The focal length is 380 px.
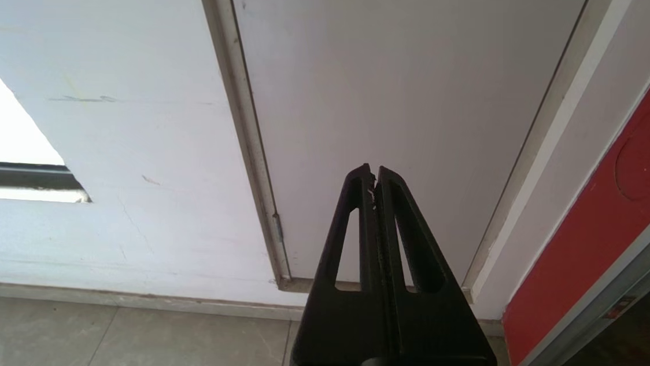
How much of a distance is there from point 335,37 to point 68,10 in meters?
0.391

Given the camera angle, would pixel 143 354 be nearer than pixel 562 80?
No

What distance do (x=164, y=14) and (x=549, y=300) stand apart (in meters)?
0.894

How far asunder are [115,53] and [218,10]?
0.183 m

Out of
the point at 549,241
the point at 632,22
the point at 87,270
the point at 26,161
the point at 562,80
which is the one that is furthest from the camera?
the point at 87,270

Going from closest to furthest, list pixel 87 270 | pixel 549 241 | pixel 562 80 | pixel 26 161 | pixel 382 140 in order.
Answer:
pixel 562 80, pixel 382 140, pixel 549 241, pixel 26 161, pixel 87 270

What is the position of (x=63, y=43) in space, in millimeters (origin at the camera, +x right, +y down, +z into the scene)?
(-410, -218, 611)

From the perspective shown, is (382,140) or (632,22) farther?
(382,140)

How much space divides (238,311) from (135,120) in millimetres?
732

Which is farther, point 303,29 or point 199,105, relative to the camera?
point 199,105

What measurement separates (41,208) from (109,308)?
0.491 m

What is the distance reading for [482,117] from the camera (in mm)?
650

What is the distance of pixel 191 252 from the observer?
3.296ft

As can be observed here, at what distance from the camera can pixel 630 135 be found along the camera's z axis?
57.0 centimetres

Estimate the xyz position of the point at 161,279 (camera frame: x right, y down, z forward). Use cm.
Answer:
(-49.1, 28.8, 113.6)

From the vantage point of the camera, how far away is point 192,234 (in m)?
0.946

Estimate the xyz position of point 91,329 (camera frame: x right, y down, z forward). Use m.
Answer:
(-0.757, 0.477, 1.232)

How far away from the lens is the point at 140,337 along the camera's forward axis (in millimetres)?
1204

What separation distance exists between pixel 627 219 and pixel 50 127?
102.5 centimetres

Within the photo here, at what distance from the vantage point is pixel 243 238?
0.937 metres

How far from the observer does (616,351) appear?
774mm

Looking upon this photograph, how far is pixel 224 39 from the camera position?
1.990ft

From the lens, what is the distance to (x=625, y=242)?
563 mm
